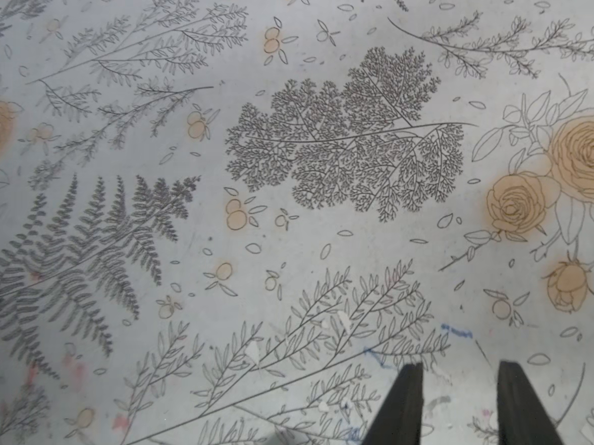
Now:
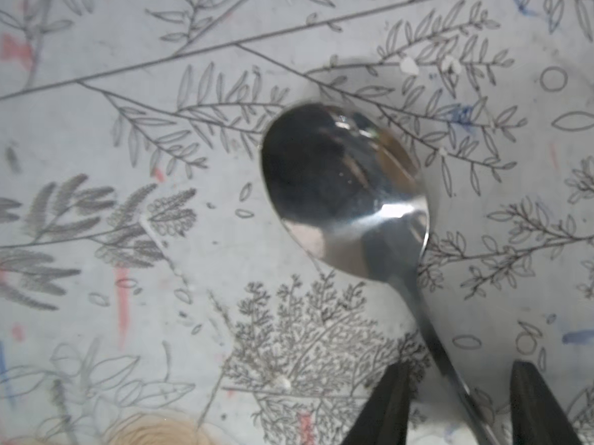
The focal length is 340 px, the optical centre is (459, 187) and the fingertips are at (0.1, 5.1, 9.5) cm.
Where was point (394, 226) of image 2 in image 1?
out of view
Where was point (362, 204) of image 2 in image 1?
out of view
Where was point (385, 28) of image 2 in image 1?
[311, 385]
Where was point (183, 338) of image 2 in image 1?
out of view
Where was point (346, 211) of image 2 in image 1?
out of view
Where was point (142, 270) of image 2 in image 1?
out of view
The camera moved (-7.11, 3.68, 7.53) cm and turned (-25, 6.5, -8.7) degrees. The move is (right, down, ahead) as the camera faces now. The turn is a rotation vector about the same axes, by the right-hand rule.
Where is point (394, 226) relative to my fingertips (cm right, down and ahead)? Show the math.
In image 1: out of view, so can't triangulate
Estimated depth ≈ 8.5 cm
Right of the camera = (x - centre x) × depth / focal length = (394 - 459) × 8.5 / 340 = -1.6 cm
Down from the camera = (y - centre y) × depth / focal length = (226 - 187) × 8.5 / 340 = 1.0 cm
Offset = (right, down, depth) - fingertips = (-1.6, 1.0, 8.5) - (0.1, 5.1, 9.5) = (-1.7, -4.1, -1.0) cm
Would closing now pinch that exact spot? no
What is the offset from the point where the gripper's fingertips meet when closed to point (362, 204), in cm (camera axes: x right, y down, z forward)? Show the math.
In image 1: out of view, so can't triangulate
Estimated depth ≈ 8.3 cm
Right of the camera = (x - centre x) × depth / focal length = (362 - 459) × 8.3 / 340 = -2.4 cm
Down from the camera = (y - centre y) × depth / focal length = (204 - 187) × 8.3 / 340 = 0.4 cm
Offset = (right, down, depth) - fingertips = (-2.4, 0.4, 8.3) - (0.1, 5.1, 9.5) = (-2.5, -4.7, -1.2) cm
Would closing now pinch that exact spot? no
